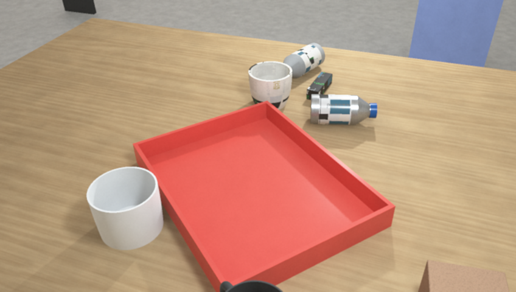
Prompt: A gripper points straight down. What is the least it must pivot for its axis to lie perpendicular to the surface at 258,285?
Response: 90 deg.

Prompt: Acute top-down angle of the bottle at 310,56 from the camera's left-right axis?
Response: 49 deg.

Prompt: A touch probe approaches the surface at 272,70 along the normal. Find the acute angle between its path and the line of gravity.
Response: 88 deg.

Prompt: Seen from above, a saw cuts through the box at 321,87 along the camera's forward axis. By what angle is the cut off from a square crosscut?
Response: 63 deg.

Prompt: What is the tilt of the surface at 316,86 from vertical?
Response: 90 deg.

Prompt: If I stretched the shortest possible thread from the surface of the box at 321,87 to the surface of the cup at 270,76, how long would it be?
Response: 0.038 m.

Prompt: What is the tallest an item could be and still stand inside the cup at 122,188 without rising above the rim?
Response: 0.076 m.

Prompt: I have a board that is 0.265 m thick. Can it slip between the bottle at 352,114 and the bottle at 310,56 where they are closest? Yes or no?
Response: No.

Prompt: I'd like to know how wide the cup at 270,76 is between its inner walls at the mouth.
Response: 0.084 m.

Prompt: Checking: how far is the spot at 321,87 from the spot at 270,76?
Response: 0.115 m.

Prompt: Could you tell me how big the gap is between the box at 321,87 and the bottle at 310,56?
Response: 0.033 m.

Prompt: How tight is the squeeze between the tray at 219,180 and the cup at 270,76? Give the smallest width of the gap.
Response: 0.017 m.

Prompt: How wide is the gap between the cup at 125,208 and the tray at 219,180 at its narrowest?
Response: 0.008 m.

